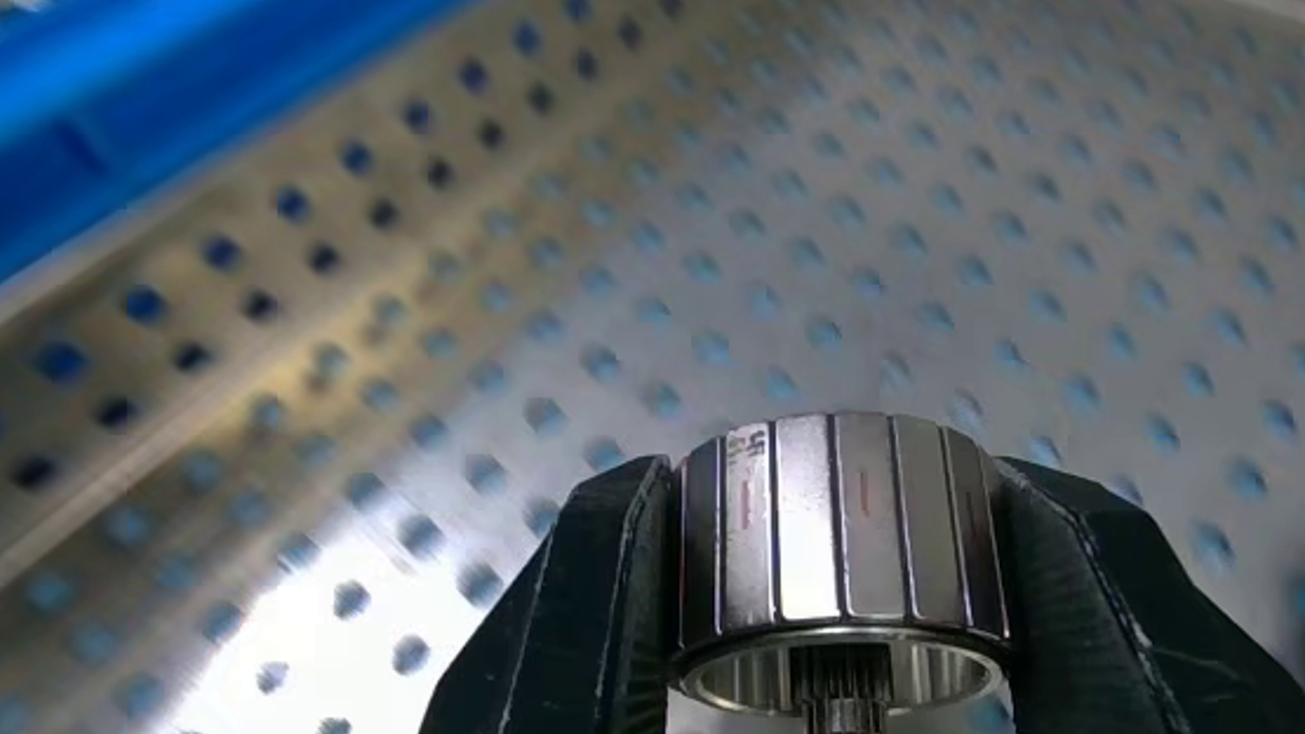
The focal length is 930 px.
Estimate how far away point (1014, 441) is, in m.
0.16
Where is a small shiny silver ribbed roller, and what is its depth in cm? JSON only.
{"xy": [840, 598], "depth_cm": 7.9}
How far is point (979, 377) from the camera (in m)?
0.17
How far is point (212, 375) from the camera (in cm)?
17.6
